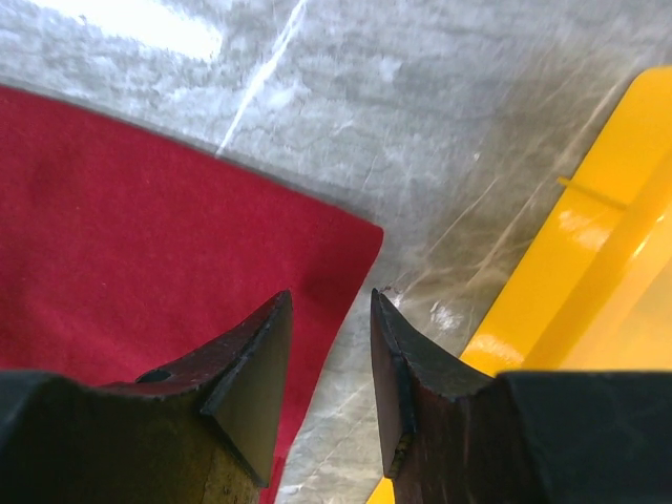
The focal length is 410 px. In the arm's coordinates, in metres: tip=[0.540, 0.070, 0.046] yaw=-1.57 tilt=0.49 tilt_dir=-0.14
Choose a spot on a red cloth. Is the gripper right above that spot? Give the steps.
Red cloth: pixel (143, 244)
Going straight down, the gripper lands at: (327, 274)
Error right in the image ≈ -0.069 m
Error up in the image ≈ 0.017 m
Image right, in the arm's axes = (cos(yaw), sin(yaw)) = (cos(-1.57), sin(-1.57)) = (0.001, -1.000)
Image up, in the arm's axes = (-sin(yaw), cos(yaw)) = (1.000, 0.001)
Move = error right × image right + error up × image up = -0.069 × (0.001, -1.000) + 0.017 × (1.000, 0.001) = (0.017, 0.069) m
Target = tip + move = (0.540, 0.070) + (0.017, 0.069) = (0.557, 0.139) m
Distance to move = √(0.017² + 0.069²) = 0.071 m
Lined up (within 0.02 m)? 0.071 ≥ 0.02, so no
